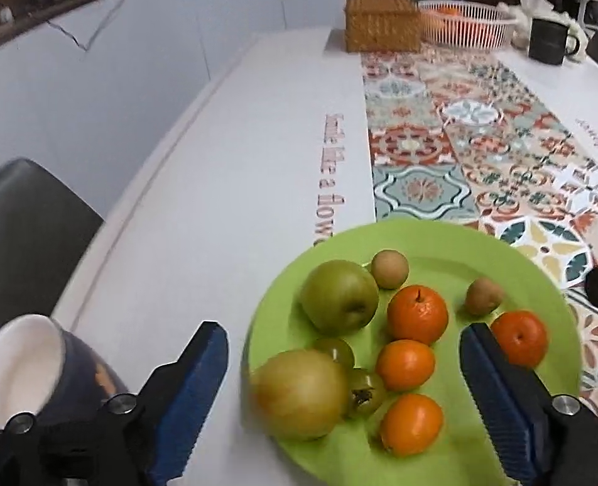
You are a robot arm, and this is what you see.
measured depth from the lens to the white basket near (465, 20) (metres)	0.672
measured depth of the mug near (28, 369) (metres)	0.185
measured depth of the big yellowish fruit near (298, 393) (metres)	0.183
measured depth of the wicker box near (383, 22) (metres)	0.680
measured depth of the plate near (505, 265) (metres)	0.265
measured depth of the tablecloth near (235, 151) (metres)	0.477
